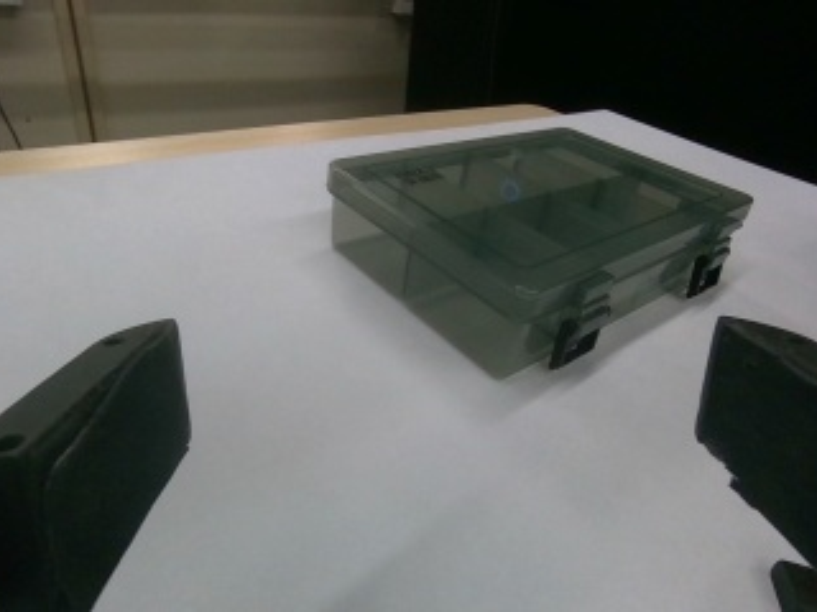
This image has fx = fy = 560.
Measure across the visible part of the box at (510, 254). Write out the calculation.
Real size ≈ 19.5 cm
Opposite edges: (369, 275), (740, 222)
Size in pixels = √((740 - 369)² + (275 - 222)²) = 375 px
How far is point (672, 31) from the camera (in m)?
1.07
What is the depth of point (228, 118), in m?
1.55
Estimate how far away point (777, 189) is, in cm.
47.2
